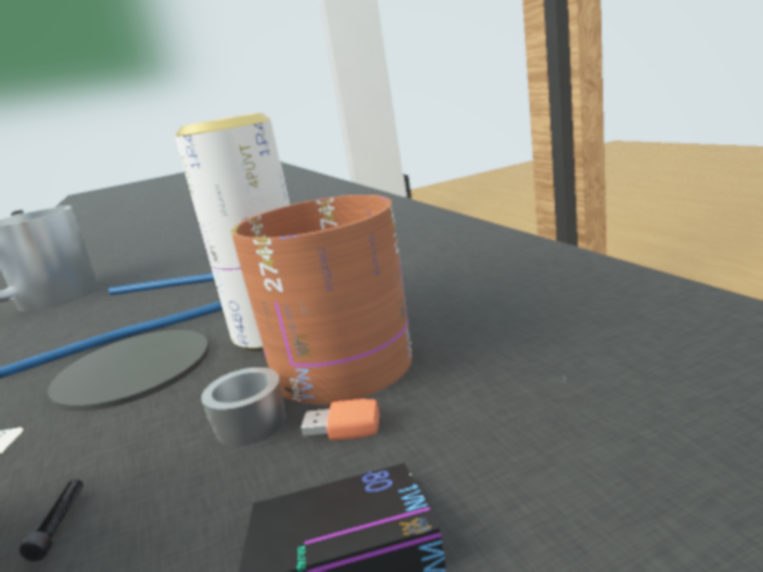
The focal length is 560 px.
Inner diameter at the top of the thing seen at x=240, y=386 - 3 cm
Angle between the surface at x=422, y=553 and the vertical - 0 deg
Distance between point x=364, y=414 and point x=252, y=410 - 5 cm
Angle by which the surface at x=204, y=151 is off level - 90 deg
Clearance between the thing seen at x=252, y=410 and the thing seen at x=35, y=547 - 5 cm
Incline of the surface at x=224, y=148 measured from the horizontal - 90 deg
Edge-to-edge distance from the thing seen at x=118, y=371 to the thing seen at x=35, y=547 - 7 cm
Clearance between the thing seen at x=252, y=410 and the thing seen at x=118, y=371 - 6 cm
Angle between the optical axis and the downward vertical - 70 deg
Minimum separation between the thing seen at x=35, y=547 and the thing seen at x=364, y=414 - 9 cm
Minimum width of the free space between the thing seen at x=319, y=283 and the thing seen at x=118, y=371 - 5 cm
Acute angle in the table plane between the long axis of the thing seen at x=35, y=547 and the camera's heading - 2 deg
